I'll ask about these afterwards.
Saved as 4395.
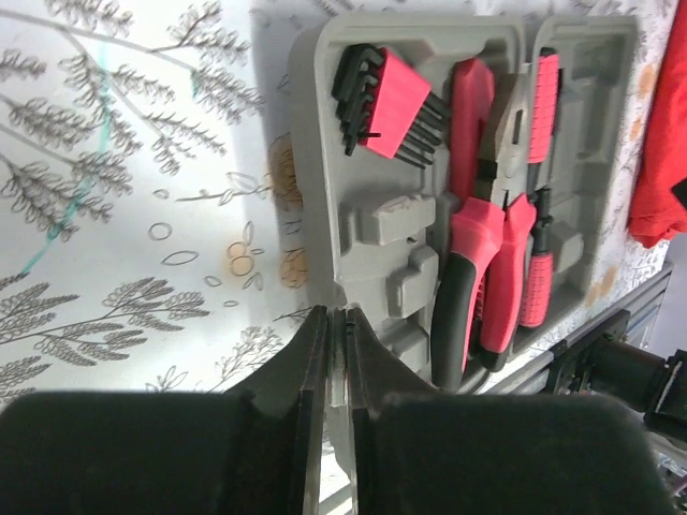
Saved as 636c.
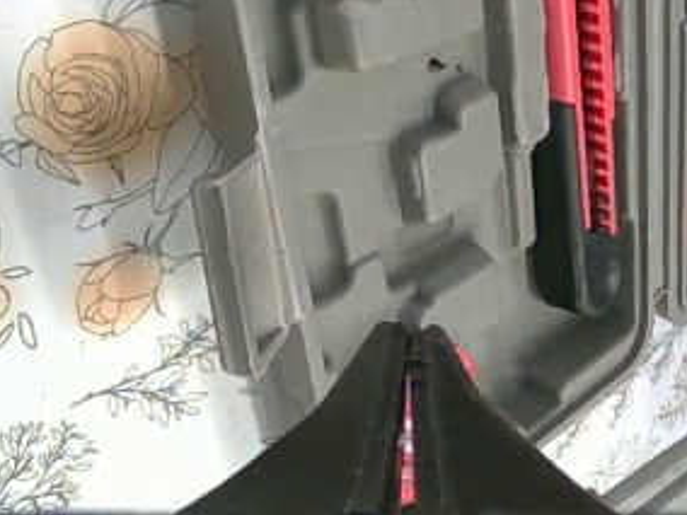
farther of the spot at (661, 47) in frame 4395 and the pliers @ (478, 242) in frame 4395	the spot at (661, 47) in frame 4395
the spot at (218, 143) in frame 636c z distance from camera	18.9 cm
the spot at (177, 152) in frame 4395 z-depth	12.6 cm
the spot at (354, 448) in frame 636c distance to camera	9.3 cm
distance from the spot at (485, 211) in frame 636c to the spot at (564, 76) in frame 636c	4.0 cm
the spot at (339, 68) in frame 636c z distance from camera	18.8 cm
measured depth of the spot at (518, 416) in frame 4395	3.3 cm
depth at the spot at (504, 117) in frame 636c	22.6 cm
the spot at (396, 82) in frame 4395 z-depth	15.8 cm
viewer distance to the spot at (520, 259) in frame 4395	21.7 cm
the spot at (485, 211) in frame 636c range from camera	23.9 cm
